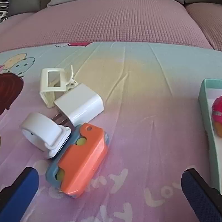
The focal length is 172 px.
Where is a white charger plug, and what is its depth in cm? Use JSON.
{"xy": [82, 104], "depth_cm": 18.1}
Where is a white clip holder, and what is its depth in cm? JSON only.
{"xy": [53, 86], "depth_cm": 20.4}
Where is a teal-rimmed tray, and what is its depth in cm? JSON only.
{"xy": [206, 111], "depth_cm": 15.6}
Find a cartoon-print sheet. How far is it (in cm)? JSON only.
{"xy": [133, 94], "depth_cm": 21.1}
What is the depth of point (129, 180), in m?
0.148
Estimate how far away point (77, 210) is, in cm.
13.6
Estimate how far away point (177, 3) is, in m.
0.595
